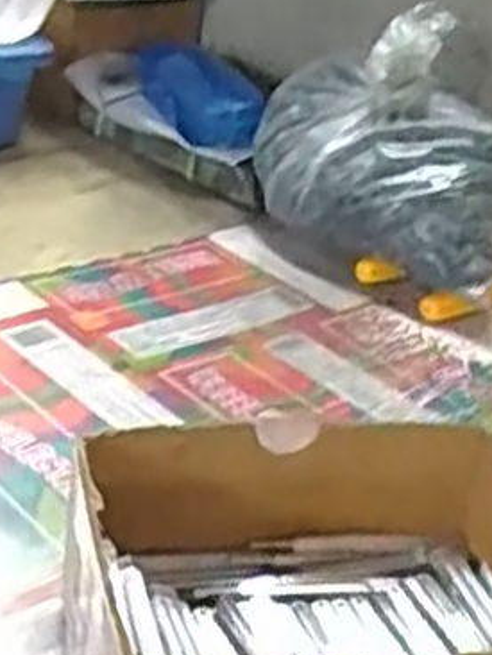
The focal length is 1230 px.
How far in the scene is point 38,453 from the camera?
0.540 meters

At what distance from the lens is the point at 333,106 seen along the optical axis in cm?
75.3

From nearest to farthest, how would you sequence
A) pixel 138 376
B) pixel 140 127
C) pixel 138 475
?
1. pixel 138 475
2. pixel 138 376
3. pixel 140 127

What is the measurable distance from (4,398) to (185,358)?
0.329 feet

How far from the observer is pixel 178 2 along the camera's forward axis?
0.925m

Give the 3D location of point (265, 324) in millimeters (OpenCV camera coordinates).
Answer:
(11, -2, 678)

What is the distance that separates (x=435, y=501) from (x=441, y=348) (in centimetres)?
21.3

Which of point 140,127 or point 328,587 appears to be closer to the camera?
point 328,587

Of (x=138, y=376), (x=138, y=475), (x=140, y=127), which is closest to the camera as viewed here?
(x=138, y=475)

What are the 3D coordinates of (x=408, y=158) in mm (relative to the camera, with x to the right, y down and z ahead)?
(94, -97, 708)

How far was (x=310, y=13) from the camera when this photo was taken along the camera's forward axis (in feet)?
3.088

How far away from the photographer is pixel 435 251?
70.7 centimetres

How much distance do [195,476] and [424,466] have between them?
0.085 meters

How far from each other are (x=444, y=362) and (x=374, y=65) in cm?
18.9

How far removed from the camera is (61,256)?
0.721 meters

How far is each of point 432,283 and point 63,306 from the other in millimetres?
211

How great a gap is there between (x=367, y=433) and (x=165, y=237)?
33.5cm

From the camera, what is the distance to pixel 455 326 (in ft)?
2.311

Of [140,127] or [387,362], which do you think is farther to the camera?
[140,127]

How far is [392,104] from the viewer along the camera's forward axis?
0.730 metres

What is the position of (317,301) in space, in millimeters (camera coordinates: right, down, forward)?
(40, -15, 705)

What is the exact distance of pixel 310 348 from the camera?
66.0 cm
